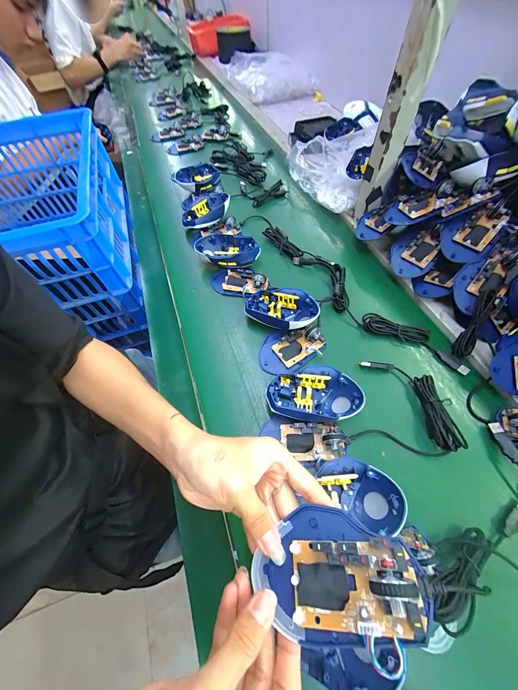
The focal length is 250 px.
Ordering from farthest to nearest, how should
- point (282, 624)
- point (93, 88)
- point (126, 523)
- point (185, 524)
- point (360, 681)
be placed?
point (93, 88)
point (126, 523)
point (185, 524)
point (360, 681)
point (282, 624)

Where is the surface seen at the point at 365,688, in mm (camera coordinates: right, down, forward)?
(85, 275, 201)

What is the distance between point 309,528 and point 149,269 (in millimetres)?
482

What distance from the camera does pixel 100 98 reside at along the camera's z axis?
4.001 ft

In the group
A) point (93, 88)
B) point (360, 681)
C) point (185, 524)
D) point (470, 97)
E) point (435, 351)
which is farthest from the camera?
point (93, 88)

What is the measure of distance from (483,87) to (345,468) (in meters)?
0.626

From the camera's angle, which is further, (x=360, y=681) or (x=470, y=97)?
(x=470, y=97)

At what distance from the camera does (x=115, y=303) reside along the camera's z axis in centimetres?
52.4

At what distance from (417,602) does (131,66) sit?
182.4 centimetres

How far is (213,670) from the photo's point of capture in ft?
0.476

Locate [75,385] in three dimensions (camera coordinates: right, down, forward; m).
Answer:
(-0.226, 0.050, 0.309)

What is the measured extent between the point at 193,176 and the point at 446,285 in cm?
61.5

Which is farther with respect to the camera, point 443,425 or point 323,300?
point 323,300

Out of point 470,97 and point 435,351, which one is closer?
point 435,351

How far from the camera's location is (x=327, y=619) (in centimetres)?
16.2

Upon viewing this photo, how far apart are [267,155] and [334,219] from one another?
316 mm

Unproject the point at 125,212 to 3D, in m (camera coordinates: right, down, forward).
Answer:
(-0.334, -0.332, 0.628)

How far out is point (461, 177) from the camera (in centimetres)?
41.0

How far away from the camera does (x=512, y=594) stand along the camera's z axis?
0.266 m

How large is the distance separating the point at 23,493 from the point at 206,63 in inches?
68.80

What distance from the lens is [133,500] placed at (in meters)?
0.349

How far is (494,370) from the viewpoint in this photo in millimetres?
340

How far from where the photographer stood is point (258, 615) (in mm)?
168
